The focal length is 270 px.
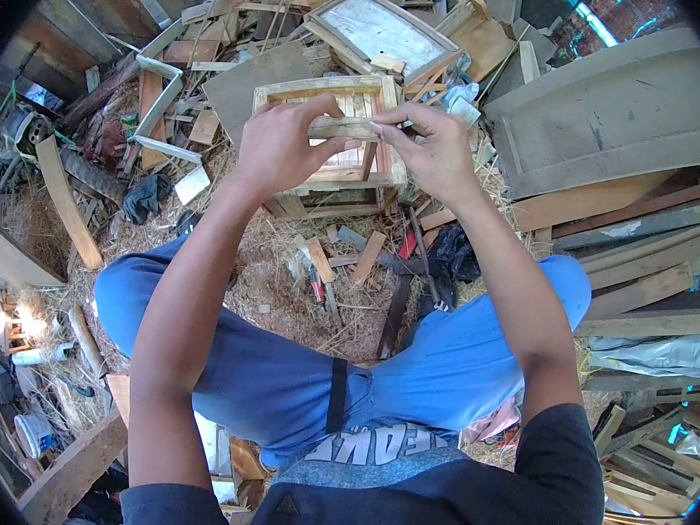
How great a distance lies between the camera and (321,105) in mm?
245

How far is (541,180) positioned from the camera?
0.614 metres

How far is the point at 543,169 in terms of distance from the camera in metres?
0.596

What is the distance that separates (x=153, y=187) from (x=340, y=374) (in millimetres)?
812

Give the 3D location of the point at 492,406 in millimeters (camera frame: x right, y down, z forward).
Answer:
(233, 233, 349)

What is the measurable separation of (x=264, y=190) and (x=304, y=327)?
1.826ft

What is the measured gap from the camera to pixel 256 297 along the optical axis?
751 millimetres

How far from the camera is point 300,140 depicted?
246 mm

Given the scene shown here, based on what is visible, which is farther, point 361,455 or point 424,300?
point 424,300

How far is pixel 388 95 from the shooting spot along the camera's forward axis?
1.508 ft

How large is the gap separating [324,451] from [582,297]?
40.0 cm

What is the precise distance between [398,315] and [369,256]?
0.181m

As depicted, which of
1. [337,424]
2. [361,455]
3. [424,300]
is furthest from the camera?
[424,300]

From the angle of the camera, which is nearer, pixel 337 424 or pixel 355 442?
pixel 355 442

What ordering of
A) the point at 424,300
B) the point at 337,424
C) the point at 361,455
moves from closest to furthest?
1. the point at 361,455
2. the point at 337,424
3. the point at 424,300

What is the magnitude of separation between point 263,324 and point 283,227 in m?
0.282

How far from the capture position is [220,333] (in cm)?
34.5

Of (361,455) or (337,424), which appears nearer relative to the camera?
(361,455)

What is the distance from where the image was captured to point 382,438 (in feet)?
0.912

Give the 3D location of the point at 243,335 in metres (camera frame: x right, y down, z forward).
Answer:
(-0.158, 0.106, 0.367)

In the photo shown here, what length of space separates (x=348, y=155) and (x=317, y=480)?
51.8 cm

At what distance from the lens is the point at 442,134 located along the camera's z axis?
0.722ft

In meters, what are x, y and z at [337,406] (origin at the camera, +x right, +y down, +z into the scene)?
(-0.021, 0.223, 0.377)
